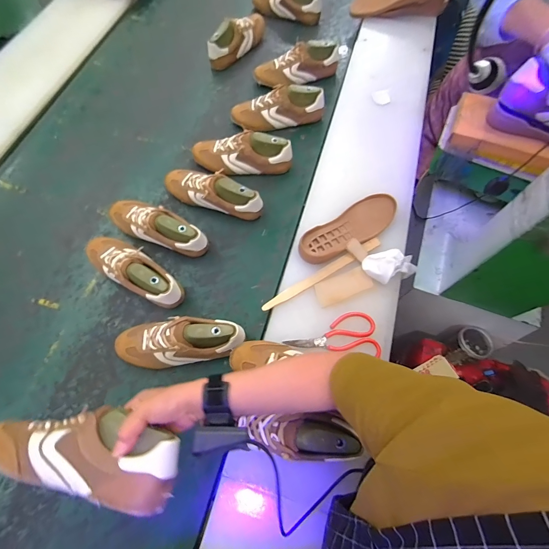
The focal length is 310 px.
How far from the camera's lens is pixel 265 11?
118.6 cm

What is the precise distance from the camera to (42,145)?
2.965 ft

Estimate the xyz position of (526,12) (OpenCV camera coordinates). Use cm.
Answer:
(55.2, -57.4, 67.8)

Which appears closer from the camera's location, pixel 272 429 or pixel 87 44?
pixel 272 429

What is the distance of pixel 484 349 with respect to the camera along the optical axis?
2.656 feet

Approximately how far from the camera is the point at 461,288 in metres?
0.72

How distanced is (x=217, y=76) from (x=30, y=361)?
0.99 metres

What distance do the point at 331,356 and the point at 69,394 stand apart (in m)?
0.56

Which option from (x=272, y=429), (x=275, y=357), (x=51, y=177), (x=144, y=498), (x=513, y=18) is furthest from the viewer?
(x=51, y=177)

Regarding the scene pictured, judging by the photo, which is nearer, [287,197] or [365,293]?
[365,293]

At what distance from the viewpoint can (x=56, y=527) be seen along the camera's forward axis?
54.2cm

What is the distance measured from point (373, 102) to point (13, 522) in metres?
1.26

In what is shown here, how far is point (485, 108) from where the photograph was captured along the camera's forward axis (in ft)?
2.36

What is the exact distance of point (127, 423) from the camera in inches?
14.87

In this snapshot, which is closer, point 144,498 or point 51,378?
point 144,498

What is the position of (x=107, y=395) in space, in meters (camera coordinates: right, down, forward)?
(-0.346, 0.251, 0.640)

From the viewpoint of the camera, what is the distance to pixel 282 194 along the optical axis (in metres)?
0.83

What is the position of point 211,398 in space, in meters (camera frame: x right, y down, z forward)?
(-0.081, 0.161, 0.402)

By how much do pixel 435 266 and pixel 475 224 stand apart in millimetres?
203

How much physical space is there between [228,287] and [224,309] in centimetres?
5.5

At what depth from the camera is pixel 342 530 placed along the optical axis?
278mm

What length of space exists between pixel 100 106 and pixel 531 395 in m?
1.49

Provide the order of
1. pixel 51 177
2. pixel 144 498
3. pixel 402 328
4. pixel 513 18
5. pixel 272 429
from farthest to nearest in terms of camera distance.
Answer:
pixel 402 328 → pixel 51 177 → pixel 513 18 → pixel 272 429 → pixel 144 498
